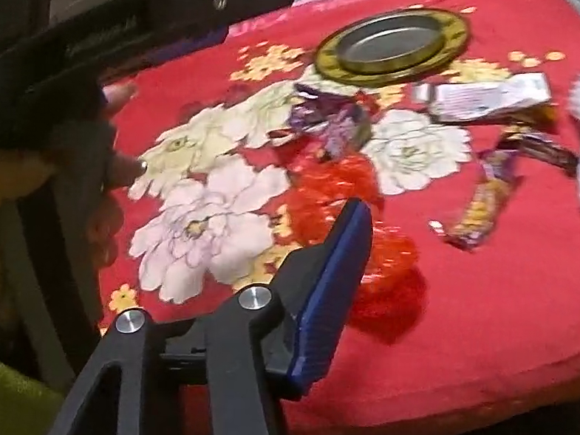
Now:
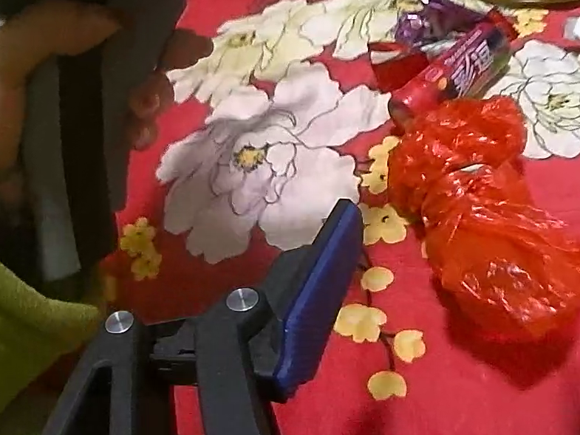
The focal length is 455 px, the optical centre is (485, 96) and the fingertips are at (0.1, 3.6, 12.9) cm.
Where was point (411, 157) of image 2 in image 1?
[297, 203]
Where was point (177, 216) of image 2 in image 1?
[150, 278]
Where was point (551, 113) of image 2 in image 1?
[405, 161]
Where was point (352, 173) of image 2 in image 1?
[268, 226]
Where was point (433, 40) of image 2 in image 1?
[315, 123]
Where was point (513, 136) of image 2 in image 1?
[365, 178]
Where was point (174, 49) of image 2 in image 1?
[115, 168]
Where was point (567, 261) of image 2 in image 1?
[396, 249]
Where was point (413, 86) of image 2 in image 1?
[300, 158]
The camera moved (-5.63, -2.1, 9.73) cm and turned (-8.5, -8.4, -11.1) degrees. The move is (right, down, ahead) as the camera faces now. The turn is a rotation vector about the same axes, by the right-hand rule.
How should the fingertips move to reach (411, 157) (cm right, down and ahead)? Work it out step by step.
Same point in image 1: (297, 203)
Lens distortion: too large to triangulate
Depth by eye ≈ 20.9 cm
Right of the camera = (x - centre x) · depth / focal length = (411 - 485) · 20.9 / 455 = -3.4 cm
Down from the camera = (y - centre y) · depth / focal length = (157 - 96) · 20.9 / 455 = 2.8 cm
From the fingertips = (right, down, depth) - fingertips = (-3.4, 2.8, 20.9) - (0.1, 3.6, 12.9) = (-3.5, -0.8, 8.0) cm
Between the fingers? no
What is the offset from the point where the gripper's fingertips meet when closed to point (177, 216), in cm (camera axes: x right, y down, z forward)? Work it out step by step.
Same point in image 1: (150, 278)
Lens distortion: too large to triangulate
Depth by eye ≈ 22.1 cm
Right of the camera ≈ -18.6 cm
Down from the camera ≈ 7.3 cm
From the fingertips = (right, down, depth) - fingertips = (-18.6, 7.3, 22.1) - (0.1, 3.6, 12.9) = (-18.7, 3.7, 9.2) cm
Between the fingers? no
